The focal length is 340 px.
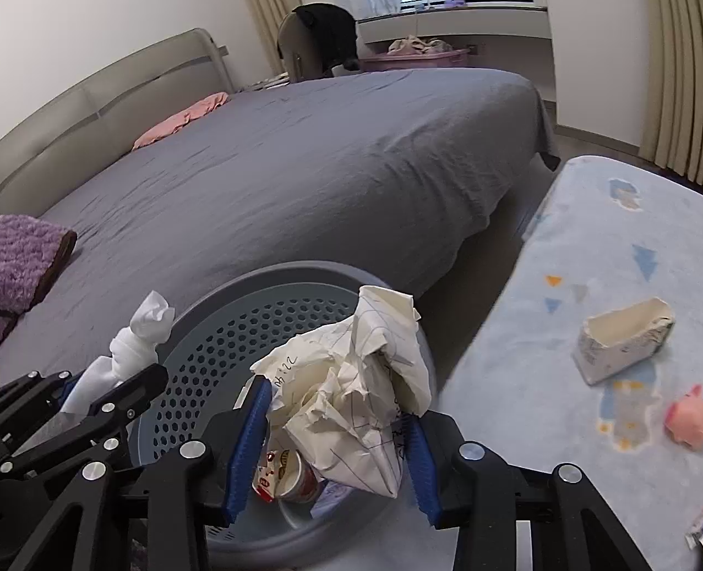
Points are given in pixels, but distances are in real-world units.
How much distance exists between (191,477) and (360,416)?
0.190 feet

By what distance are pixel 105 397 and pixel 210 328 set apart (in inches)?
8.27

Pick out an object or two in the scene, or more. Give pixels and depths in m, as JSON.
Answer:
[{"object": "grey basket", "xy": [222, 341], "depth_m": 0.346}, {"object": "springy crumpled paper", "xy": [354, 390], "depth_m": 0.106}]

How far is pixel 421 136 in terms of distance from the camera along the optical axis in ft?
1.774

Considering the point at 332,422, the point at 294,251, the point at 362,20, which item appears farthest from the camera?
the point at 362,20

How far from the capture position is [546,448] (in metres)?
0.163

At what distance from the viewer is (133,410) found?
13.3 cm

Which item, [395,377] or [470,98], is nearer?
[395,377]

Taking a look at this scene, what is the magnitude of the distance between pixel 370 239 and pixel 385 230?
1.30 inches

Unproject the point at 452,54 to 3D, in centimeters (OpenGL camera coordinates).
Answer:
(66.7, 150.9, -175.1)

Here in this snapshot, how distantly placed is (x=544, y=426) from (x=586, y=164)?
1.375 feet

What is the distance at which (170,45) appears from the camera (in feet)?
5.295

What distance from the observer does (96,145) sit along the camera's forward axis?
1.521 metres

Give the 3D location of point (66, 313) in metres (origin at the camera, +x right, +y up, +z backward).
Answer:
(-0.413, -0.032, -0.361)

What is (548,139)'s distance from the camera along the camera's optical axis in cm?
87.7

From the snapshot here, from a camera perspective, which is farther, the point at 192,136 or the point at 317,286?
the point at 192,136

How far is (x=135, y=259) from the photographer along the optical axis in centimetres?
41.0

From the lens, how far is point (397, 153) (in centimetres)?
50.8
